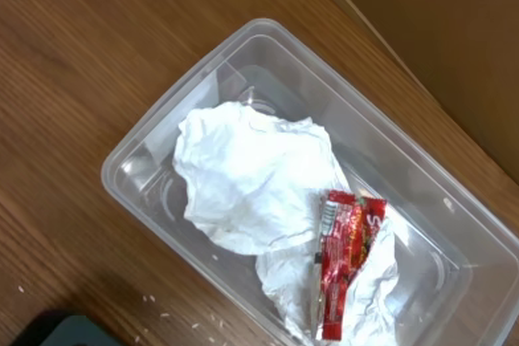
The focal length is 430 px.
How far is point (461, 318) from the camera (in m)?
0.428
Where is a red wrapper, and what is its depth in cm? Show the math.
Location: (354, 214)
Opposite edges: (315, 326), (358, 197)
Span in pixels = √((358 - 315)² + (326 - 197)²) = 136 px
Physical span ≈ 12.5 cm
Distance = focal length · physical span / span in pixels = 430 · 12.5 / 136 = 39.5 cm
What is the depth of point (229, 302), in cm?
40.3
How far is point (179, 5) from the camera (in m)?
0.439
